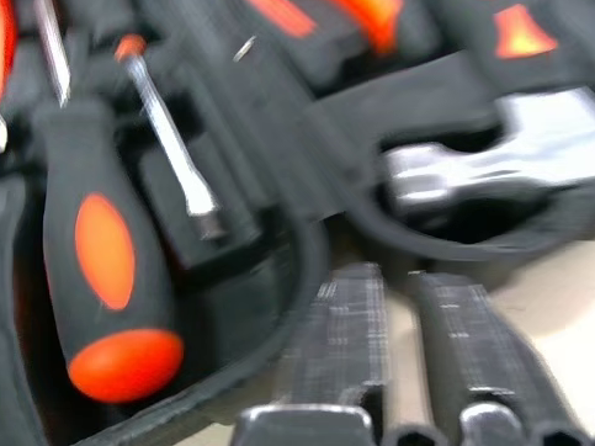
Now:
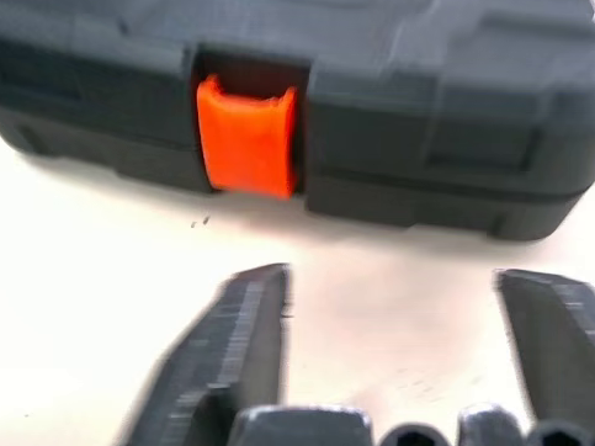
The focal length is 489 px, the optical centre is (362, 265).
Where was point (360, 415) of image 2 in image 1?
on the gripper
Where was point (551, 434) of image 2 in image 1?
on the gripper
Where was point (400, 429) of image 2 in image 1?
on the gripper
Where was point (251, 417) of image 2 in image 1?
on the gripper
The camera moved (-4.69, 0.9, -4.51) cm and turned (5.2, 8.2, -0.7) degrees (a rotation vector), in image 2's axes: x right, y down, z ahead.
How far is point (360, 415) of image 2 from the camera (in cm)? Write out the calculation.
Match in image 1: it moves with the camera, so can't triangulate
Depth by eye ≈ 6.2 cm
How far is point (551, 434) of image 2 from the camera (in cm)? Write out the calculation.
Match in image 1: it moves with the camera, so can't triangulate
Depth by eye ≈ 6.4 cm
